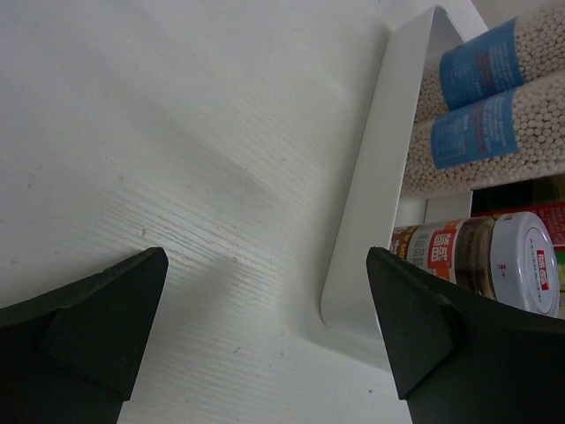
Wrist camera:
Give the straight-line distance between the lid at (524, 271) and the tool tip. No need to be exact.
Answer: Approx. 127 mm.
